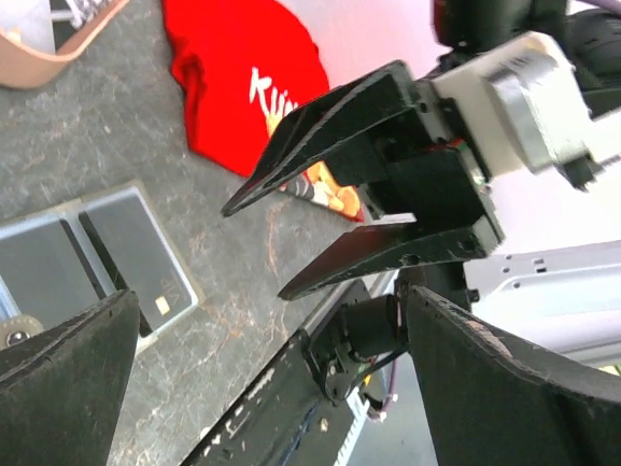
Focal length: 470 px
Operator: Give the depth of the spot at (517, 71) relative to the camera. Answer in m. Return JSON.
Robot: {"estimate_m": 0.195}
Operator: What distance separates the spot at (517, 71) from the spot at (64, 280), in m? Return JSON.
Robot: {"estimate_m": 0.244}
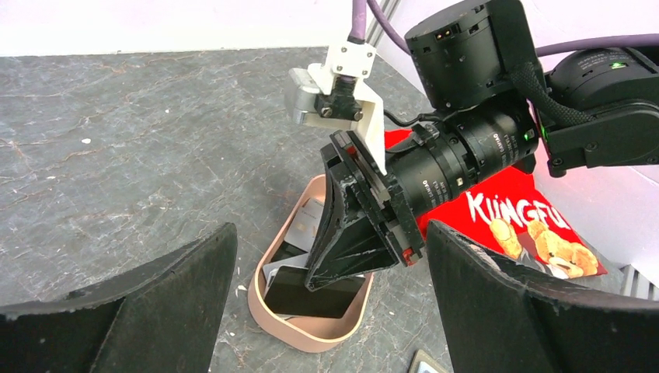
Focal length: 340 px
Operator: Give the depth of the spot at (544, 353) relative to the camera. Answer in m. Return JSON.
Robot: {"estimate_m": 0.064}
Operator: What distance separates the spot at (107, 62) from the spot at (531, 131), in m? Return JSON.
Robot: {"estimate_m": 0.490}
